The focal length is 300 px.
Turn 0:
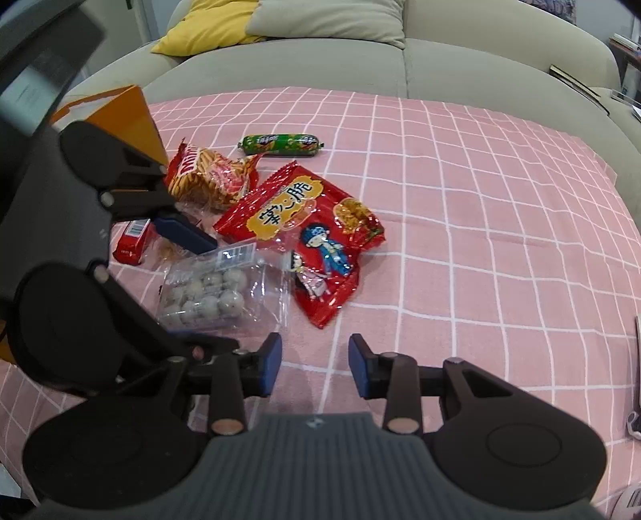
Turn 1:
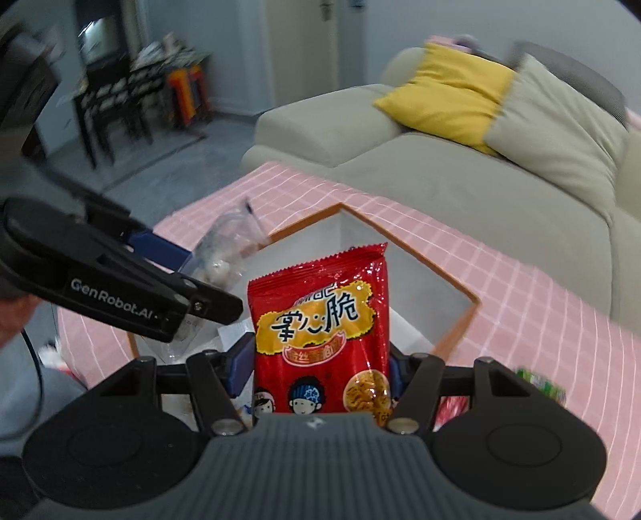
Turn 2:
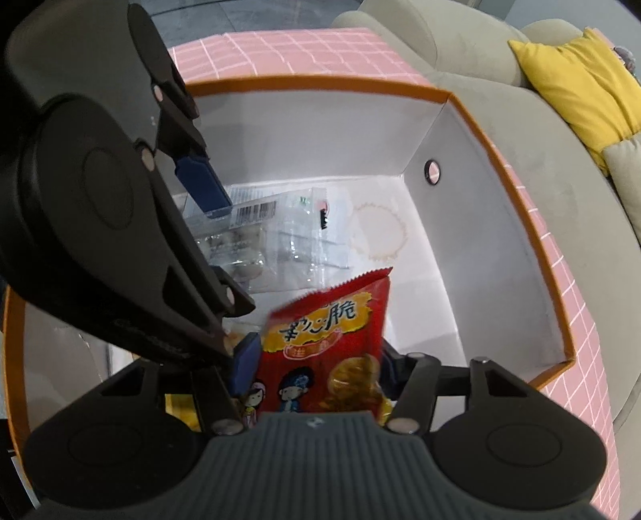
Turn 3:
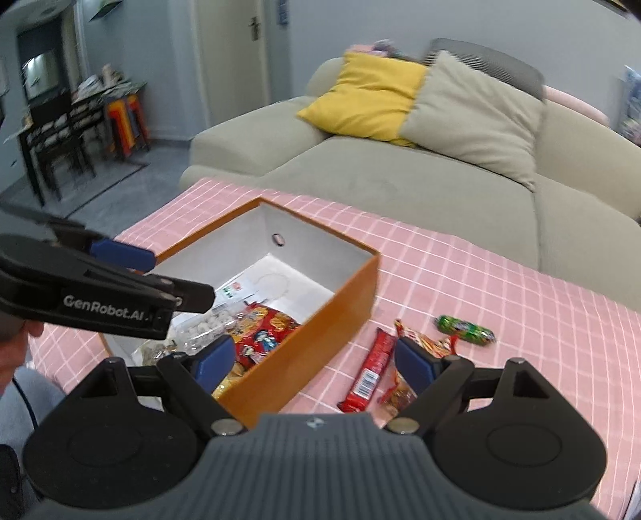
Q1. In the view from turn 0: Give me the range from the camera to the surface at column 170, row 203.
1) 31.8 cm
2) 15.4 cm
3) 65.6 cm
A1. 2)

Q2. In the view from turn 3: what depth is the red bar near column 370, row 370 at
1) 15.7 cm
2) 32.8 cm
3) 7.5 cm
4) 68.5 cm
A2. 2)

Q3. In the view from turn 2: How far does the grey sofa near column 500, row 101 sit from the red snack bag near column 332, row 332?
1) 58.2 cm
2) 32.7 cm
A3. 1)

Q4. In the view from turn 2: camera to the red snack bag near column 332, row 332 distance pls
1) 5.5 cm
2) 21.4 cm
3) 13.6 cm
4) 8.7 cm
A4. 3)

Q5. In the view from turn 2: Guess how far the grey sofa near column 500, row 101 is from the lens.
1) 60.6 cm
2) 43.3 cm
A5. 2)

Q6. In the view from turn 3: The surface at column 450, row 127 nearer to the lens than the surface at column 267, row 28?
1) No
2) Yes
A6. 2)

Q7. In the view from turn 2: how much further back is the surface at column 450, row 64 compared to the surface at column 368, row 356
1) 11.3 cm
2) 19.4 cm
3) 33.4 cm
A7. 3)

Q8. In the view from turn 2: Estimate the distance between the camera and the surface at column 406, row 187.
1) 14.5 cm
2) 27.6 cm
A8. 2)

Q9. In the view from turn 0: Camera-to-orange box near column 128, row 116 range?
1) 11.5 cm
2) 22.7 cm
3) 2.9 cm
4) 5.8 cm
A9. 2)

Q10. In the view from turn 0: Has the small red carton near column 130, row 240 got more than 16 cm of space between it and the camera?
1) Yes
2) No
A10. 1)

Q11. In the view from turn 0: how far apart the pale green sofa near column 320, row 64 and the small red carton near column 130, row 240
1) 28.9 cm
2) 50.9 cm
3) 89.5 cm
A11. 2)

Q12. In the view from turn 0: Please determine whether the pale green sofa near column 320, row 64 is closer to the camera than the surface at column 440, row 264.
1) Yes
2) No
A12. 2)

